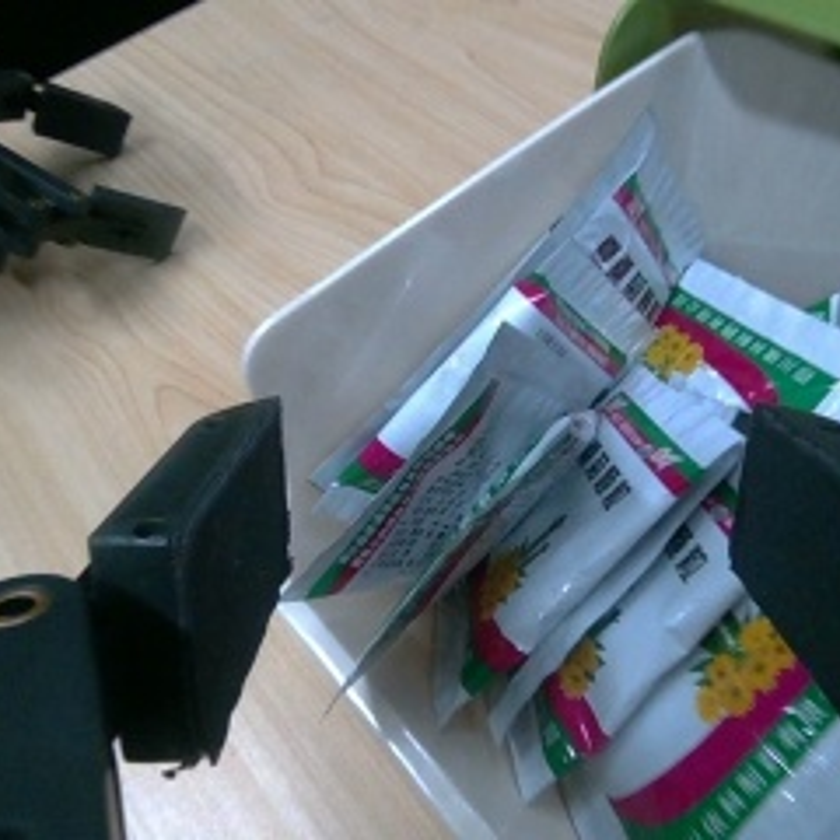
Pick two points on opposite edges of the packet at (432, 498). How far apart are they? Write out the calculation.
Physical span ≈ 6.8 cm
Edge pixels: (357, 588), (552, 355)
Apparent span = √((552 − 357)² + (588 − 355)²) = 304 px
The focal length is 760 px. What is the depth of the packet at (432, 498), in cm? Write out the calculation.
Distance = focal length × physical span ÷ apparent span = 760 × 6.8 ÷ 304 = 17.0 cm
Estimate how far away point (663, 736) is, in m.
0.139
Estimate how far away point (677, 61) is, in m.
0.166
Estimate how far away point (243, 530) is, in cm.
8.3
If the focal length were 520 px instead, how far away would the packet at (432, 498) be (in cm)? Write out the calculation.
Distance = focal length × physical span ÷ apparent span = 520 × 6.8 ÷ 304 = 11.6 cm
